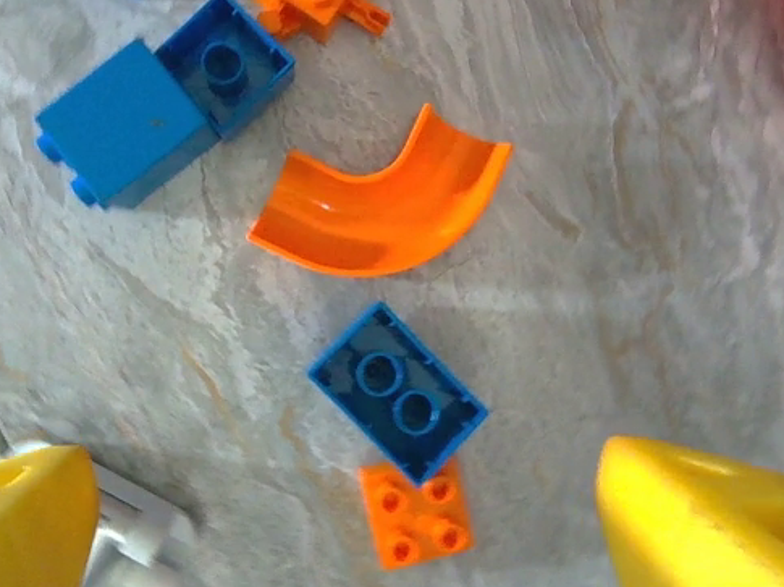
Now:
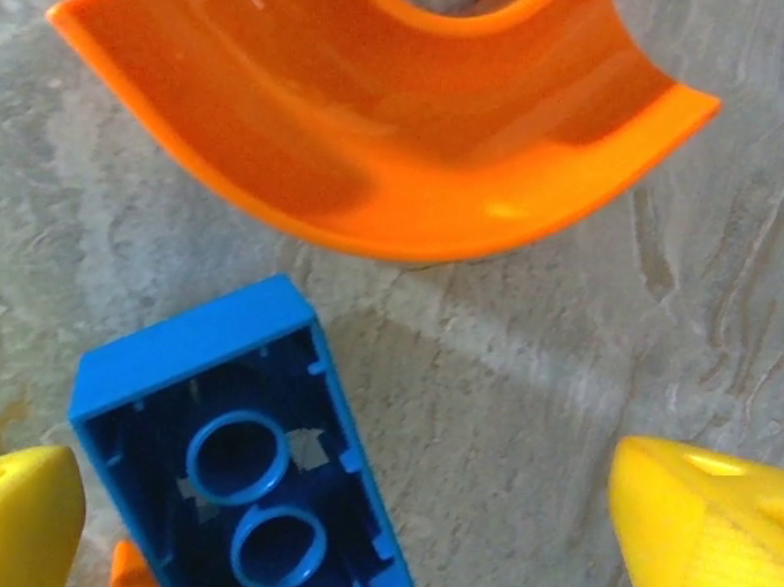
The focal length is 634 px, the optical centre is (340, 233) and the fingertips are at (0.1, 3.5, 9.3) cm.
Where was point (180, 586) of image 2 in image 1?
[380, 439]
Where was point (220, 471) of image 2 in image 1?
[375, 382]
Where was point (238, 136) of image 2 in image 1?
[328, 251]
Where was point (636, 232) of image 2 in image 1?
[538, 212]
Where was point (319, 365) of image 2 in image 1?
[393, 322]
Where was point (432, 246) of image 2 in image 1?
[421, 258]
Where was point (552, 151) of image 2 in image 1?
[456, 197]
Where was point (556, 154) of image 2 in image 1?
[459, 197]
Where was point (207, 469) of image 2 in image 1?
[369, 382]
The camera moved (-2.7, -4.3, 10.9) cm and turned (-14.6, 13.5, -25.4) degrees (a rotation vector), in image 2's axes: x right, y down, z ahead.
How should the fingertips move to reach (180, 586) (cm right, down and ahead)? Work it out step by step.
Match in image 1: (380, 439)
Lens distortion: small
With the camera's turn undone = (380, 439) rotated by (14.6, -13.5, 25.4) degrees = (179, 243)
Shift in y = 243 - 586 = -343 px
Pixels from centre = 243 - 233 = 10 px
Depth = (focal length · move down - pixels from centre · move ahead) / shift = (634 · (-4.3) - 10 · 10.9) / (-343) = (-2726.2 - 109) / (-343) = -2835.2 / (-343) = 8.3 cm
Right of the camera = (x - centre x) · depth / focal length = (180 - 340) · 8.3 / 634 = -2.1 cm
Down from the camera = (y - centre y) · depth / focal length = (586 - 233) · 8.3 / 634 = 4.6 cm
Offset = (right, down, depth) - fingertips = (-2.1, 4.6, 8.3) - (0.1, 3.5, 9.3) = (-2.2, 1.1, -1.0) cm
Is that point where the fingertips would close? maybe
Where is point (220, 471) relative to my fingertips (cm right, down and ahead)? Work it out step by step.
Match in image 1: (375, 382)
Lens distortion: small
With the camera's turn undone = (375, 382) rotated by (14.6, -13.5, 25.4) degrees = (197, 191)
Shift in y = 191 - 471 = -280 px
Pixels from centre = 191 - 233 = -42 px
Depth = (focal length · move down - pixels from centre · move ahead) / shift = (634 · (-4.3) - (-42) · 10.9) / (-280) = (-2726.2 - (-457.8)) / (-280) = -2268.4 / (-280) = 8.1 cm
Right of the camera = (x - centre x) · depth / focal length = (220 - 340) · 8.1 / 634 = -1.5 cm
Down from the camera = (y - centre y) · depth / focal length = (471 - 233) · 8.1 / 634 = 3.0 cm
Offset = (right, down, depth) - fingertips = (-1.5, 3.0, 8.1) - (0.1, 3.5, 9.3) = (-1.6, -0.5, -1.2) cm
Is that point where the fingertips would close? yes
